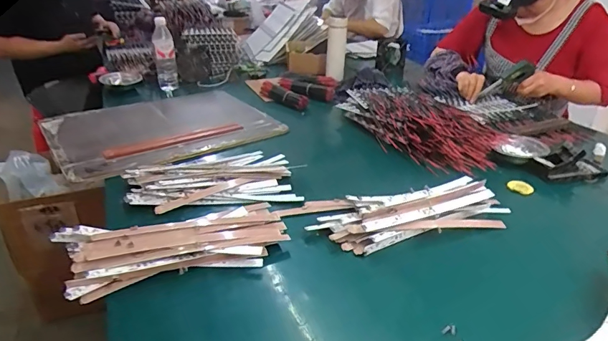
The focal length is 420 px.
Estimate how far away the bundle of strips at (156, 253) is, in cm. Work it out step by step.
Endpoints: (66, 282), (286, 226)
Physical span ~ 36.6 cm
Apparent span = sqrt((286 - 66)**2 + (282 - 226)**2) = 227 px
Depth = focal length * physical span / apparent span = 420 * 36.6 / 227 = 67.7 cm
